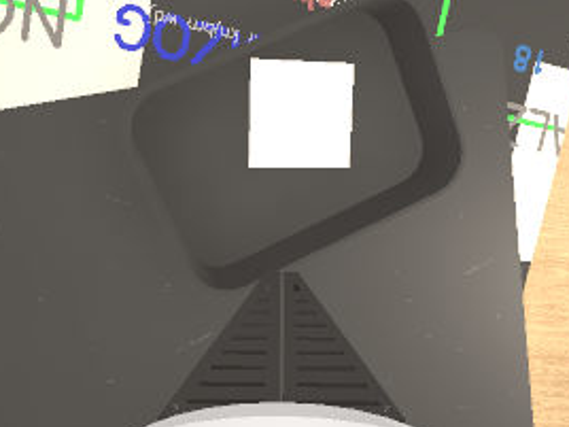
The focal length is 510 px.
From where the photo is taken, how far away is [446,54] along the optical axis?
1.072ft

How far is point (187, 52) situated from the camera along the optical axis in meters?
0.29

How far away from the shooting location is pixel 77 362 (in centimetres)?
30.7

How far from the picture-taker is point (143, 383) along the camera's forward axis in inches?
12.58

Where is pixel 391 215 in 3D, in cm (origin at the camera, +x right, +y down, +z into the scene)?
(6.0, 0.1, 28.6)

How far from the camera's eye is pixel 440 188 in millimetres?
292

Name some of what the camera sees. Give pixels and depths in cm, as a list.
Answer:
- tray [296,202]: 31.8 cm
- tile [300,113]: 30.6 cm

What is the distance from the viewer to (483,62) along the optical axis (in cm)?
33.4

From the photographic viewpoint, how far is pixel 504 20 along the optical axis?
1.092 ft

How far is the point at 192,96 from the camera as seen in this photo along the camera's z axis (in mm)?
291

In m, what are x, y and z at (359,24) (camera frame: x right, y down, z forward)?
(0.046, -0.115, 0.307)
